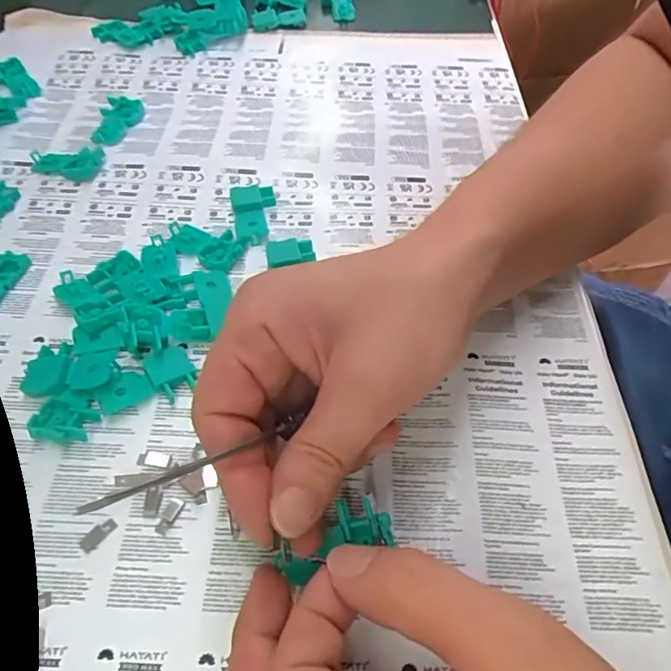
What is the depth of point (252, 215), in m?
0.311
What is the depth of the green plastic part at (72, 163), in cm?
33.3
